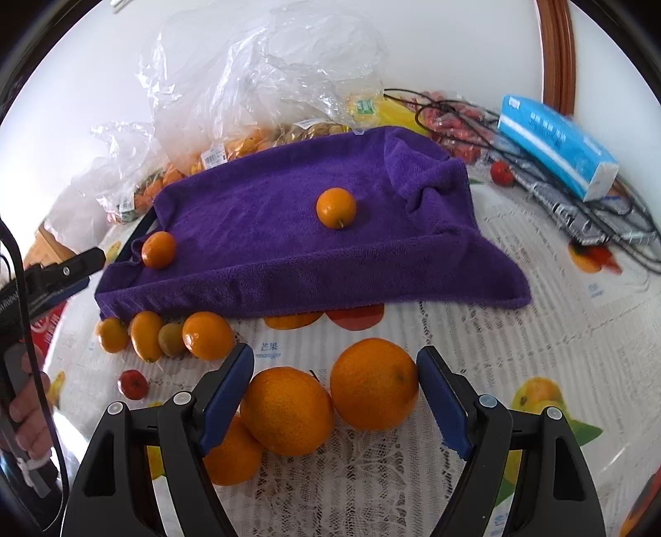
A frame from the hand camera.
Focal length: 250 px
depth diff the spot at pixel (278, 252) - the spot at pixel (376, 390) = 0.107 m
the plastic bags near (265, 70) depth value = 0.218 m
the spot at pixel (525, 276) or the spot at pixel (300, 83) nearer camera = the spot at pixel (525, 276)
the spot at pixel (518, 162) distance from lens = 0.207 m
the spot at pixel (295, 231) z-depth = 0.212 m
